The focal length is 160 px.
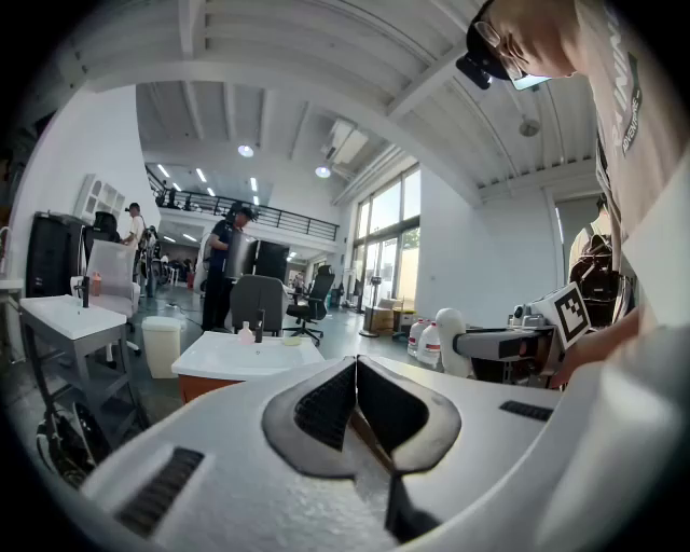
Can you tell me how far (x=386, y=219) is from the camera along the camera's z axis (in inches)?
186.01

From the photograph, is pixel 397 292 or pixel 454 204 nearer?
pixel 454 204

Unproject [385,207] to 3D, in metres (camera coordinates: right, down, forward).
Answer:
(1.130, -2.145, 4.822)

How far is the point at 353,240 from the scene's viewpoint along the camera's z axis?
19.923 feet

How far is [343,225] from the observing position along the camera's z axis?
21.232 ft

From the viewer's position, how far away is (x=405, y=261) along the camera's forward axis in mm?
3849

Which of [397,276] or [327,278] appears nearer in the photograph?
[327,278]

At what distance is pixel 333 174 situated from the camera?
21.579 ft

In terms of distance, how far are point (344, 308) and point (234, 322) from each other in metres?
4.610

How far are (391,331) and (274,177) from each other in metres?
7.155

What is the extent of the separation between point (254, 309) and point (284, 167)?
23.658ft

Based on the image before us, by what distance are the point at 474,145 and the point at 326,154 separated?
4.256 meters

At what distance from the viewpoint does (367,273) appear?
204.19 inches

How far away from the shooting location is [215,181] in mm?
5570

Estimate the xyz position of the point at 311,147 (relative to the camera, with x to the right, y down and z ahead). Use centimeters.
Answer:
(-145.7, -491.7, 518.8)

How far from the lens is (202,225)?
15.096ft

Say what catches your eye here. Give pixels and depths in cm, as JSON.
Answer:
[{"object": "dish", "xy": [292, 342], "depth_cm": 84.3}]

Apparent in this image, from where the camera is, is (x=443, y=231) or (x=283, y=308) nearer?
(x=283, y=308)
